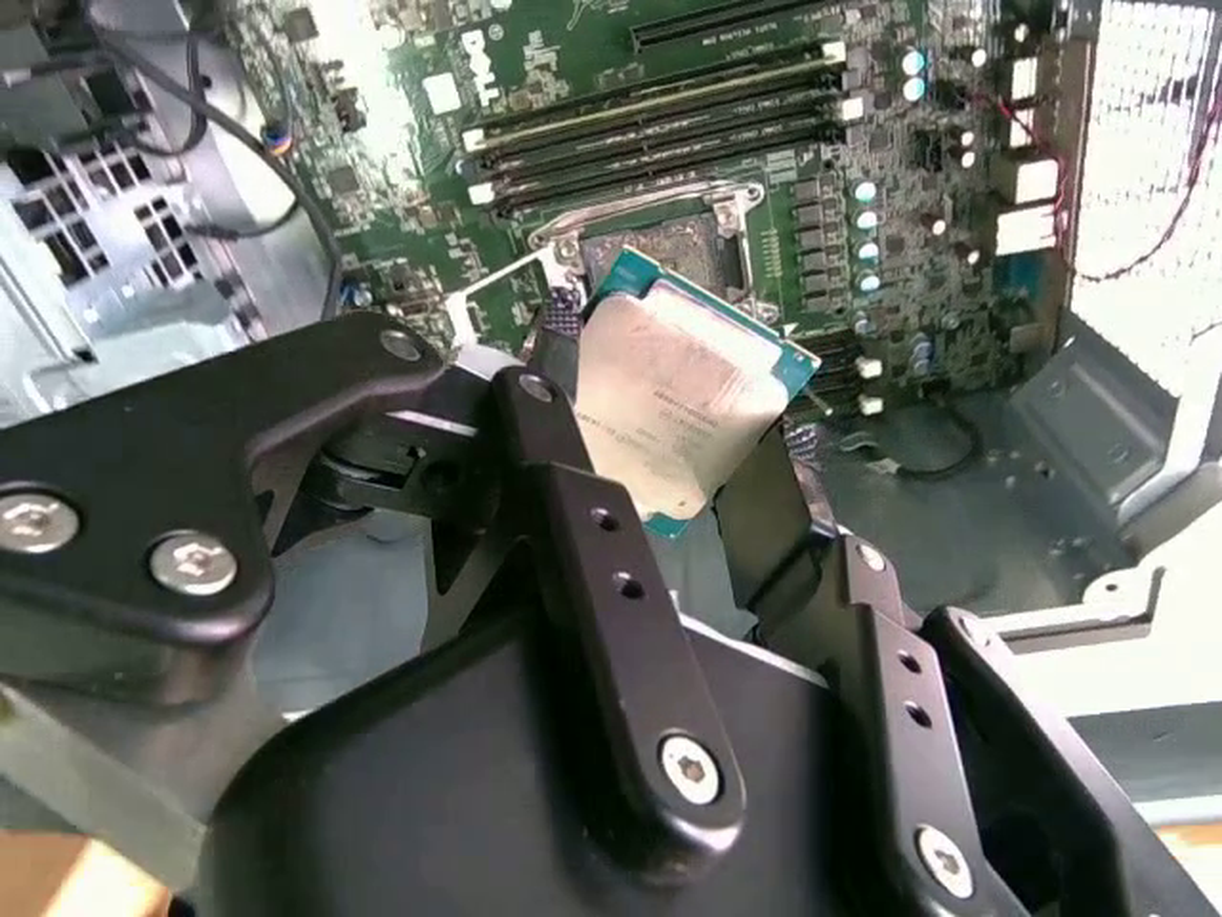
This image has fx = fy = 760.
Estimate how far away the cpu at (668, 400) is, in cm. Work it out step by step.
True size ≈ 3.8 cm
Edges: (579, 346), (749, 450)
Size in the image = √((749 - 579)² + (450 - 346)²) = 199 px
Depth = focal length · true size / size in the image = 760 · 3.8 / 199 = 14.5 cm
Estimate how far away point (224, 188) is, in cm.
33.8
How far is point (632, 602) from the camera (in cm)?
7.7
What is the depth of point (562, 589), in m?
0.077
